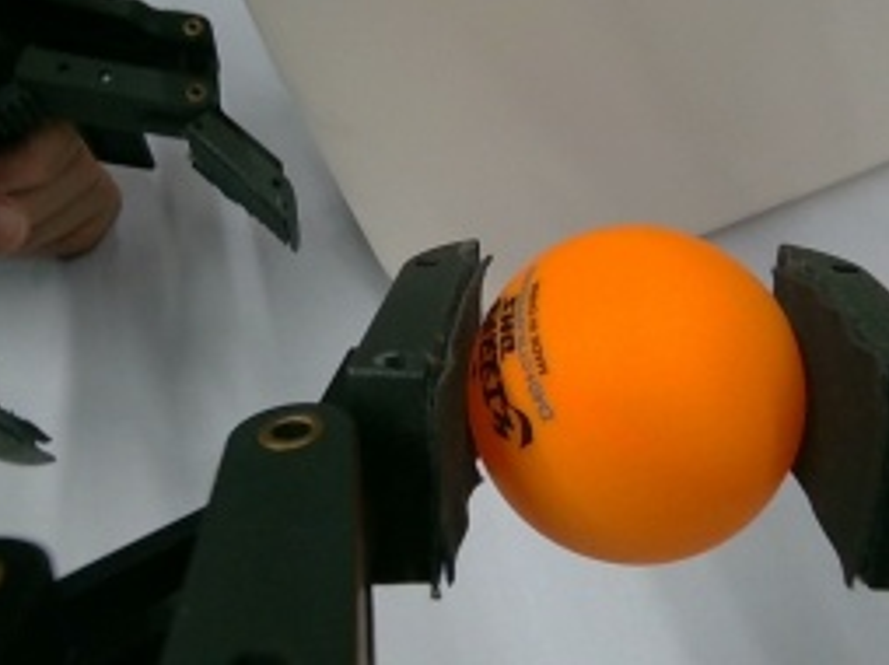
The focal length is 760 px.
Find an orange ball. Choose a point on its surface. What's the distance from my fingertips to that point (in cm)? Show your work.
Where the fingertips would meet: at (612, 289), depth ≈ 11.2 cm
Orange ball: at (638, 372), depth ≈ 7.5 cm
Forward = object depth - fingertip depth = 7.5 - 11.2 = -3.7 cm
Right of the fingertips ≈ 0.0 cm
Down from the fingertips ≈ 0.6 cm
Distance = √(forward² + right² + down²) = √((-3.7)² + 0.0² + 0.6²) = 3.7 cm
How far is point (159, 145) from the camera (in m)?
0.31
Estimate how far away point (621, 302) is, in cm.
7.9
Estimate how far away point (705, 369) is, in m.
0.08
